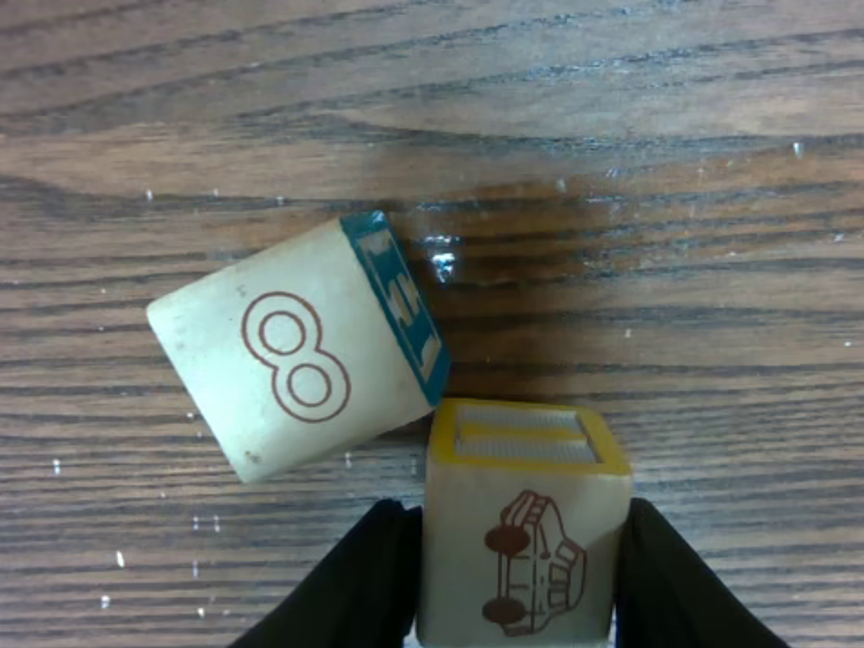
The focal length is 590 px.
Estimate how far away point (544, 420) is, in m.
0.102
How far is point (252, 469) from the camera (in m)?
0.084
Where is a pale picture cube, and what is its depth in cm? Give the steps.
Pixel: (301, 337)
Edge pixels: (260, 252), (349, 446)
Apparent size = sqrt((349 - 260)^2 + (446 - 252)^2) = 213 px
True size: about 2.9 cm
Depth = focal length * true size / apparent size = 590 * 2.9 / 213 = 8.0 cm
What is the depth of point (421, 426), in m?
0.114
